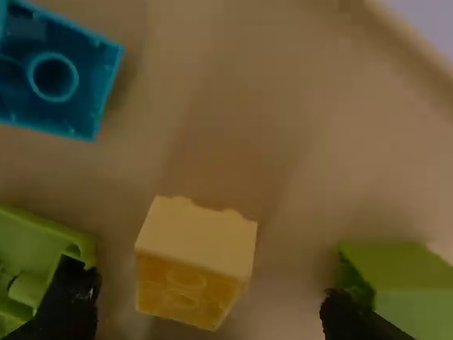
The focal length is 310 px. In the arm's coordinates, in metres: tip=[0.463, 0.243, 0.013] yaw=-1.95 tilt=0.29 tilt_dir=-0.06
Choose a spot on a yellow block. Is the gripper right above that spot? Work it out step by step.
Yellow block: at (194, 258)
Where the gripper would land: (206, 305)
Offset right in the picture ~ -0.003 m
Offset up in the picture ~ 0.017 m
Picture right, in the arm's axes = (cos(yaw), sin(yaw)) = (cos(-1.95), sin(-1.95)) = (-0.370, -0.929)
Picture up, in the arm's axes = (-sin(yaw), cos(yaw)) = (0.929, -0.370)
Move = offset right * picture right + offset up * picture up = -0.003 * (-0.370, -0.929) + 0.017 * (0.929, -0.370) = (0.017, -0.004) m
New position = tip + move = (0.463, 0.243) + (0.017, -0.004) = (0.480, 0.239) m
Length of the move = sqrt(0.017**2 + (-0.004)**2) = 0.017 m
Lined up (within 0.02 m)? 0.017 < 0.02, so yes
